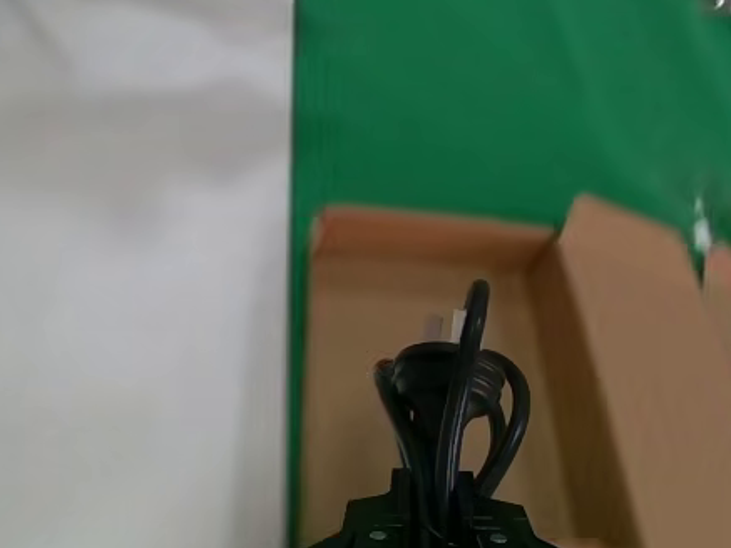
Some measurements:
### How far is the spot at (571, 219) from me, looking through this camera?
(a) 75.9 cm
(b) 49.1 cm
b

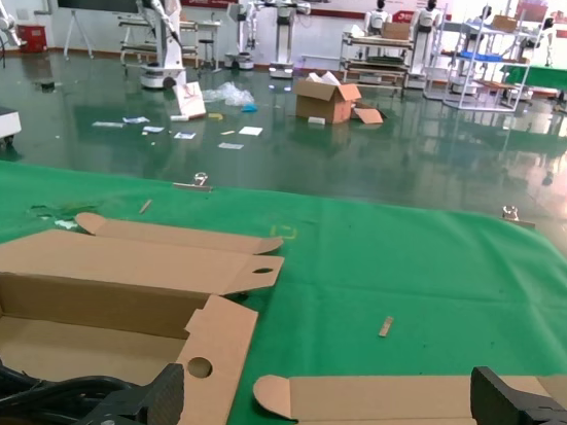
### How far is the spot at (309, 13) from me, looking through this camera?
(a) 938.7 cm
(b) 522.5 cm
b

